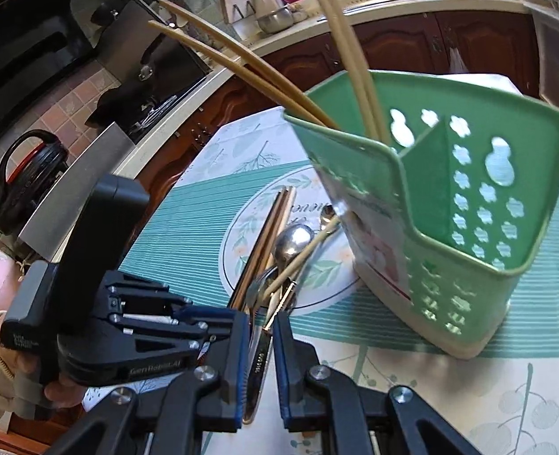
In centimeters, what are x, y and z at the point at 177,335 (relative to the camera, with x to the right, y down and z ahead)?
(-6.6, 6.9, 15.7)

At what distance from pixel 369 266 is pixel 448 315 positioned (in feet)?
0.208

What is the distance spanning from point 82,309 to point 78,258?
29mm

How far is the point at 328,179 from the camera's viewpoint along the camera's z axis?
0.431ft

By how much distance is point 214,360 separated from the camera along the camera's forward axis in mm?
81

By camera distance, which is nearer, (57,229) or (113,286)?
(113,286)

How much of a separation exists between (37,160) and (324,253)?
2.236ft

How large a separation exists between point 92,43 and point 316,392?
136.4 centimetres

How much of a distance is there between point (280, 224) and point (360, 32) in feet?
2.511

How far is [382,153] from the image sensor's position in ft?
0.254

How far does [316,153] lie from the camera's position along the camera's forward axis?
0.398ft

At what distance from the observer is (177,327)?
0.161 m

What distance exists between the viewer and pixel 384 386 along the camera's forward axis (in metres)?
0.141

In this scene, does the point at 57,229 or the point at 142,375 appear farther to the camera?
the point at 57,229

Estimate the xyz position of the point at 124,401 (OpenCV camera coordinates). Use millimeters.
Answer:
(-43, 48, 55)

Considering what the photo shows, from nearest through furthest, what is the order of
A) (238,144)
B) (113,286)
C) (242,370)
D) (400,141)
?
(242,370)
(400,141)
(113,286)
(238,144)

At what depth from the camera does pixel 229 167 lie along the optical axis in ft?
1.491

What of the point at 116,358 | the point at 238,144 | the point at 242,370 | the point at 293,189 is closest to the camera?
the point at 242,370

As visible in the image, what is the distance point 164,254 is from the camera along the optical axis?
14.82 inches

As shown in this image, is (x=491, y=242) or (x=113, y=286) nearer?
(x=491, y=242)

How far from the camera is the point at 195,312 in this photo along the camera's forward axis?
7.64 inches

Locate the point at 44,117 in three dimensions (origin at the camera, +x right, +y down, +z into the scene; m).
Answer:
(-0.860, -0.442, 0.663)

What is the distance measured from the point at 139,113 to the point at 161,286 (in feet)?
2.510
